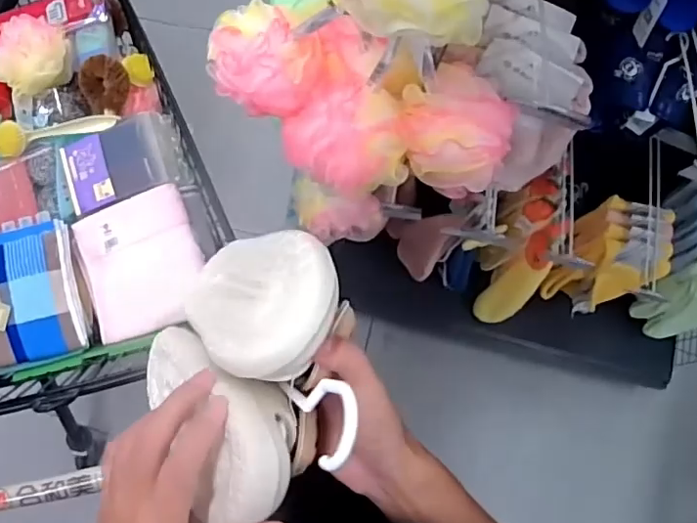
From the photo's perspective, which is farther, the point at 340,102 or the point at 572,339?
the point at 572,339

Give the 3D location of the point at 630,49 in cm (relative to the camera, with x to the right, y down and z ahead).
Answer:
(45.8, -31.9, 83.0)

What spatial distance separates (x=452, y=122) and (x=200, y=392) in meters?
0.385

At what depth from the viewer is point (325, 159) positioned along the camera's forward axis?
595 mm

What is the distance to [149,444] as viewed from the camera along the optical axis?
30.3cm

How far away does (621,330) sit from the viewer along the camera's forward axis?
62.36 inches

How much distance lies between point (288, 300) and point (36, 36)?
77.7 cm

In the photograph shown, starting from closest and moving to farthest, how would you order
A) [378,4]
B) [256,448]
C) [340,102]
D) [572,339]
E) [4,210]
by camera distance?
[256,448] → [378,4] → [340,102] → [4,210] → [572,339]

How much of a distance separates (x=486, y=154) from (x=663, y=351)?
139.7 centimetres

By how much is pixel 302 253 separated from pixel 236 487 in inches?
5.17

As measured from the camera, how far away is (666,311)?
57.49 inches

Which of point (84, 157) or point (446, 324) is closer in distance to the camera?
point (84, 157)

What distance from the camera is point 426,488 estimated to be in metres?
0.383

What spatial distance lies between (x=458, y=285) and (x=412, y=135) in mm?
862

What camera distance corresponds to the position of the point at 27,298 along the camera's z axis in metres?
0.758

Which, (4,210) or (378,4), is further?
(4,210)

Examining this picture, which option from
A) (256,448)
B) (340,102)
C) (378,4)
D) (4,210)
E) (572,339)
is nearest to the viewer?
(256,448)

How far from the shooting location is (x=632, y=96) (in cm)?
86.1

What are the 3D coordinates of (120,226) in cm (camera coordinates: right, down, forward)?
(-33.5, -5.2, 84.3)

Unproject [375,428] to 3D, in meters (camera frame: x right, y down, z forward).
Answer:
(0.019, 0.101, 0.359)

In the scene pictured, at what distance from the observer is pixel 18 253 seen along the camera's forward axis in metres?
0.763

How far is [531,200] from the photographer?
1.219 m

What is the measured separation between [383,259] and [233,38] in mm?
988
